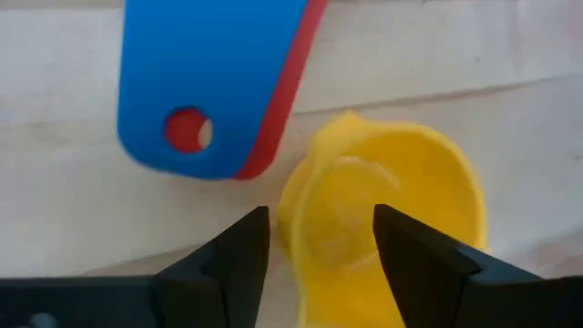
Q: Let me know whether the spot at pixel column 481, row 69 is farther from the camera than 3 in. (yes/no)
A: yes
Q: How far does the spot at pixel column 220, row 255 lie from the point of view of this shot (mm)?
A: 67 mm
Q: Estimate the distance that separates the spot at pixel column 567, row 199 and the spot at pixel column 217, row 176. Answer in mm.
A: 221 mm
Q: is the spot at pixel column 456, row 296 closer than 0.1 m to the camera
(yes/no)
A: yes
